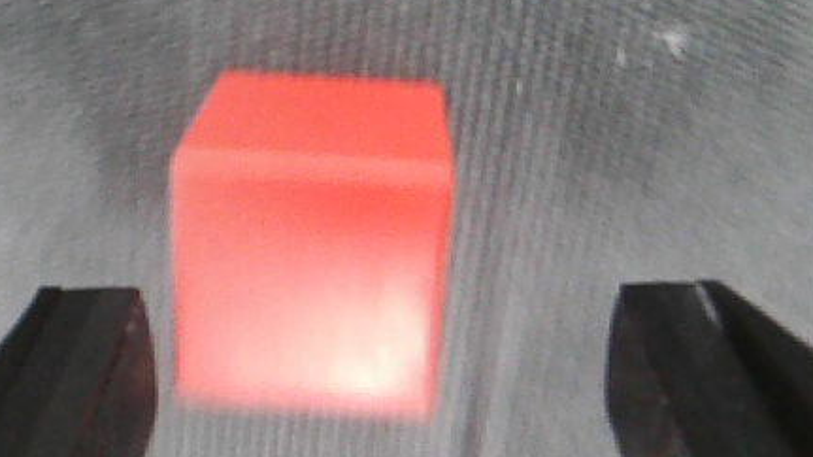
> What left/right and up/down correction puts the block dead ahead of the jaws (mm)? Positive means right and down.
-7, -17
